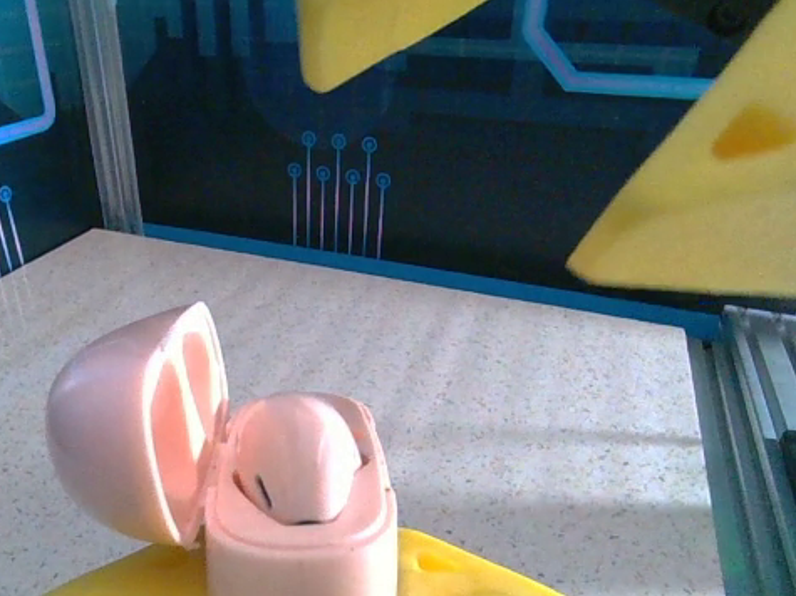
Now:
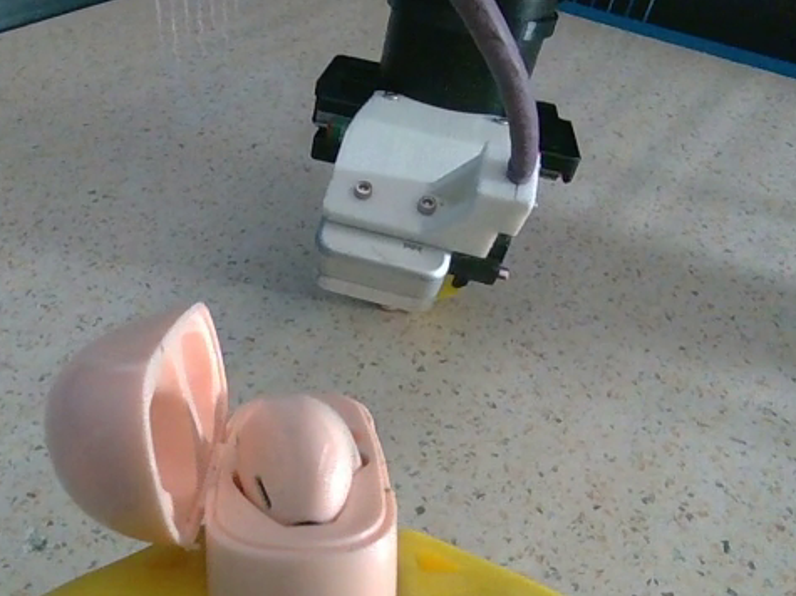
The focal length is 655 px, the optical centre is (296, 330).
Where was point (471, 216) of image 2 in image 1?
out of view
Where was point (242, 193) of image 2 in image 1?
[49, 532]
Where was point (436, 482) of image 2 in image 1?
out of view
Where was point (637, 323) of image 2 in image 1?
hidden
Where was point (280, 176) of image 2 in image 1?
hidden
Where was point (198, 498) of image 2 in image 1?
moved
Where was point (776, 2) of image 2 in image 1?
[465, 240]
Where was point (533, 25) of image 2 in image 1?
hidden
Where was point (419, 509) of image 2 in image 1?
out of view
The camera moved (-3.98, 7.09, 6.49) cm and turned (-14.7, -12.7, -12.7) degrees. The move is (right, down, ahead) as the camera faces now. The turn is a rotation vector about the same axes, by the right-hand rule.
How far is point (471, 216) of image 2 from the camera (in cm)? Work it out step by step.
In image 1: out of view, so can't triangulate
Depth by eye ≈ 18.2 cm
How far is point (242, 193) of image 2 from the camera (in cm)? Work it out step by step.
In image 1: (49, 532)
Lens distortion: small
Without the rotation = (49, 532) rotated by (14.7, 12.7, 12.7) degrees = (193, 314)
Shift in y = 314 - 193 = 121 px
Pixels from centre = 314 - 330 = -16 px
Depth = (focal length × move down - pixels from centre × move ahead) / shift = (655 × 7.09 - (-16) × 6.49) / 121 = (4643.95 - (-103.84)) / 121 = 4747.79 / 121 = 39.2 cm
